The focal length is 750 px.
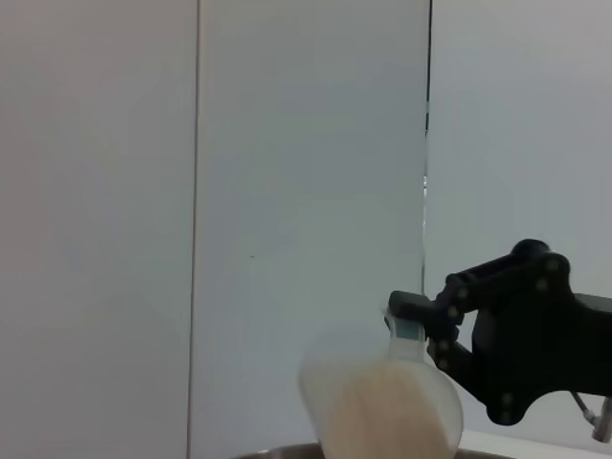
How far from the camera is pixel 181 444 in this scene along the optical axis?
63.2 centimetres

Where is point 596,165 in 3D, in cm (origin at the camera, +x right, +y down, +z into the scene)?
(31.0, -6.8, 83.4)

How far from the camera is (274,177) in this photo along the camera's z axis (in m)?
0.734

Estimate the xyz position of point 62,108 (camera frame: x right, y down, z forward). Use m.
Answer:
(-0.176, -0.088, 0.545)

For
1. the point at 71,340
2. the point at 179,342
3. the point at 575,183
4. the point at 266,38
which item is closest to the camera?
the point at 71,340

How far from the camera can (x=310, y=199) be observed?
2.550 feet

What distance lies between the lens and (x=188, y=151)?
64.3 centimetres

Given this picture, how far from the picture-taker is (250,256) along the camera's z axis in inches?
27.76

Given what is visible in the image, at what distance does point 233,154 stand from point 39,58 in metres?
0.205

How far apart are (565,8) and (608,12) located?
4.9cm

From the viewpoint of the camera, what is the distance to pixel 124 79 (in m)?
0.591

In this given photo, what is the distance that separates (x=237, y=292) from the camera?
689 millimetres

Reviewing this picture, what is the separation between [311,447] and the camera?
45.9cm

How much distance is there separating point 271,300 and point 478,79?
400mm

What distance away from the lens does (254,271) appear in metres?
0.708

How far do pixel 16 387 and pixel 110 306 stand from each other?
94 millimetres

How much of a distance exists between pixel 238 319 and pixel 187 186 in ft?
0.446

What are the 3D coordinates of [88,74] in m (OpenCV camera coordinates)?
(-0.162, -0.116, 0.563)

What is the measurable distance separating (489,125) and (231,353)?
43.8 centimetres

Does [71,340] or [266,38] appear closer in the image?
[71,340]

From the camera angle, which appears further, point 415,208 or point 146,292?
point 415,208

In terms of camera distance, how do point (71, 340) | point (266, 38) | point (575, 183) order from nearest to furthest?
point (71, 340)
point (266, 38)
point (575, 183)

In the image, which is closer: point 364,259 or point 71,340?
point 71,340
